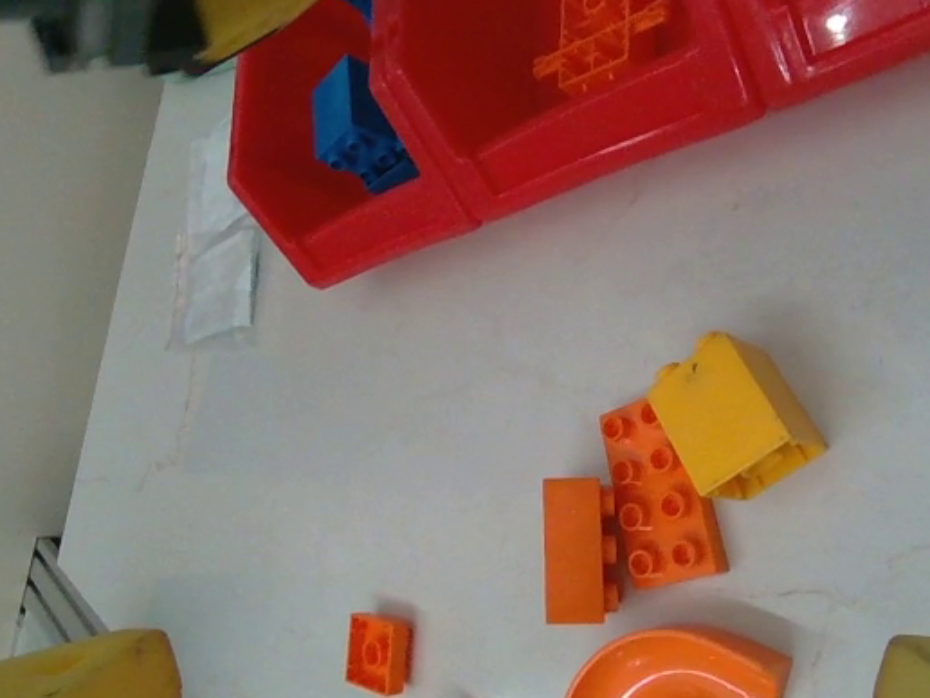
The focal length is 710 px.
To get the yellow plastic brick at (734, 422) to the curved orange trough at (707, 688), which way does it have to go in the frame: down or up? down
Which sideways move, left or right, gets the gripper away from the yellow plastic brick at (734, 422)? left
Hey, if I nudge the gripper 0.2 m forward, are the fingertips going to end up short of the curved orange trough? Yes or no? no
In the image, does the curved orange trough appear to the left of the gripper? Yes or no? no
